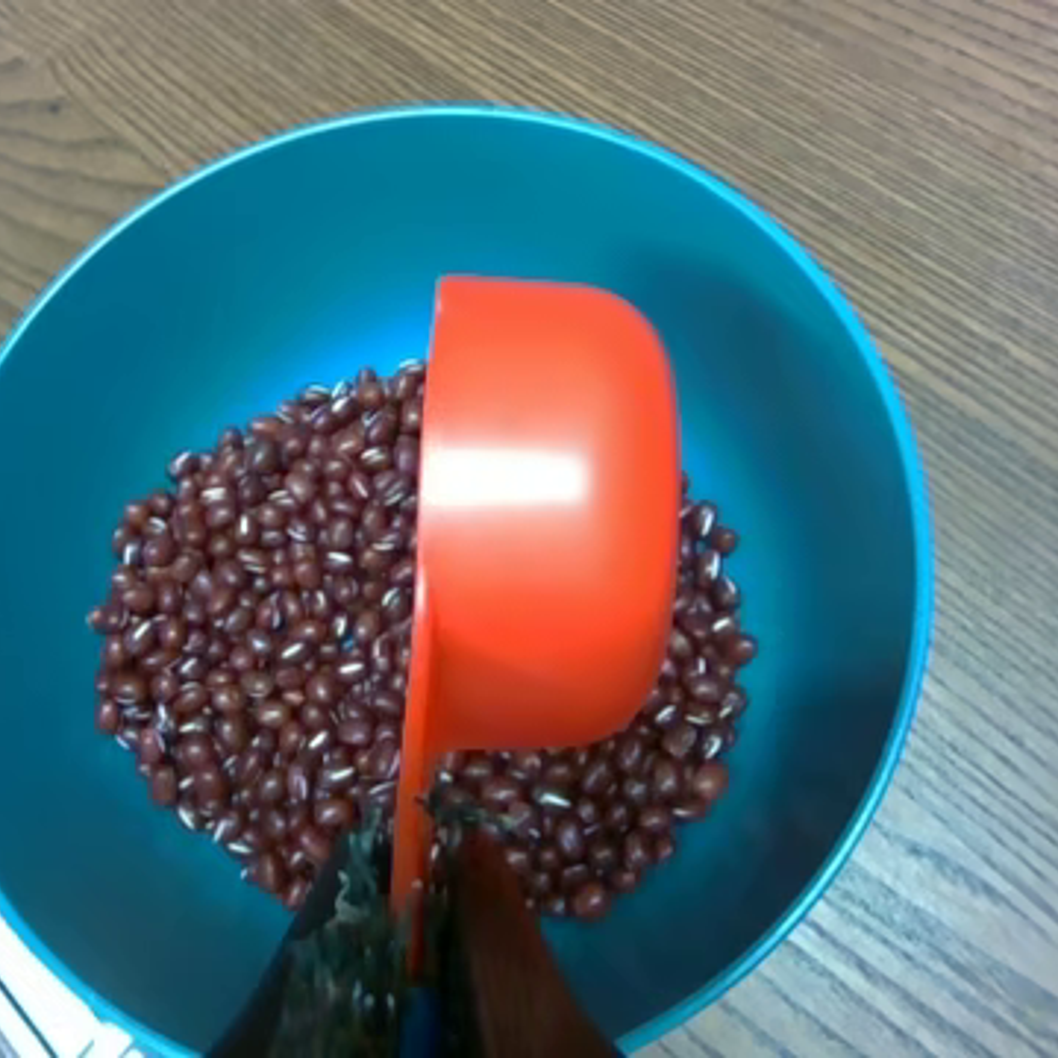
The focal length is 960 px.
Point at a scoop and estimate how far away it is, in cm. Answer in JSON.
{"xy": [548, 412], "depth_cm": 10.3}
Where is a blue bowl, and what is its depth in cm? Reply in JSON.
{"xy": [254, 289], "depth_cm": 20.6}
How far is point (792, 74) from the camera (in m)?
0.296
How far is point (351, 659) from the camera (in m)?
0.198
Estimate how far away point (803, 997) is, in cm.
21.2
